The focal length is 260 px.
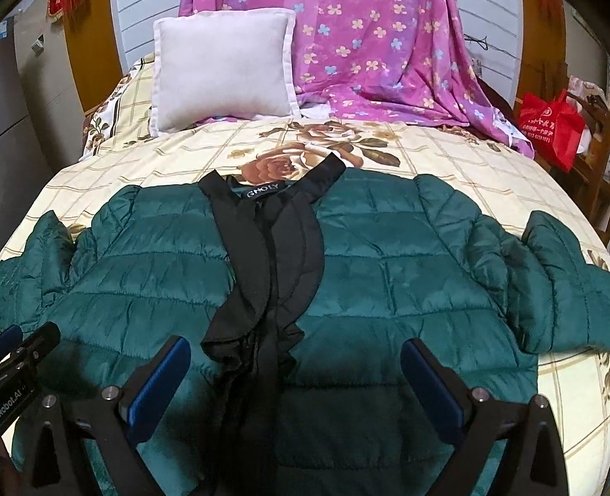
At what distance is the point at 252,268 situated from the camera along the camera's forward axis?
0.184 m

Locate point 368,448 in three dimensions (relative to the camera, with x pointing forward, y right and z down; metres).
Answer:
(0.100, 0.036, 0.105)

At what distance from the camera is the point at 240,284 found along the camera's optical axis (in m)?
0.178

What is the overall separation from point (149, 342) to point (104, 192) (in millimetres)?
376

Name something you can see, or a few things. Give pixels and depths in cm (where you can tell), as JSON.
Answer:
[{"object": "draped purple floral cloth", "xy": [388, 57], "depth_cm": 62.2}, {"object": "cream checked floral sheet", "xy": [429, 157], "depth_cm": 38.9}, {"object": "dark green quilted puffer jacket", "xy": [388, 264], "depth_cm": 19.4}, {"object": "white pillow", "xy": [222, 66], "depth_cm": 50.6}, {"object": "red bag", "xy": [553, 124]}]

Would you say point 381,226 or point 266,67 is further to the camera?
point 266,67

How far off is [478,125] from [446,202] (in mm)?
666

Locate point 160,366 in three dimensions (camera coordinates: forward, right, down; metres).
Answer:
(0.077, -0.055, 0.044)

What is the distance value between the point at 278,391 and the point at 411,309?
0.350 ft

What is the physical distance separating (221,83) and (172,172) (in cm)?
34.1

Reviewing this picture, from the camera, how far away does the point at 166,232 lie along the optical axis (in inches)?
8.75

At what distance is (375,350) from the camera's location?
146mm

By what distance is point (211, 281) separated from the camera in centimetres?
18.7

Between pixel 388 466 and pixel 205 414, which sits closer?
pixel 388 466

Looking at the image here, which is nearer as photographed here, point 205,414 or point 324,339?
point 205,414

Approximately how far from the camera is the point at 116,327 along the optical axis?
148 millimetres

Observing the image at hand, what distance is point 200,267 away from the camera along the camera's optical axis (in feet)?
0.641

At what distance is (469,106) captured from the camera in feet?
2.013
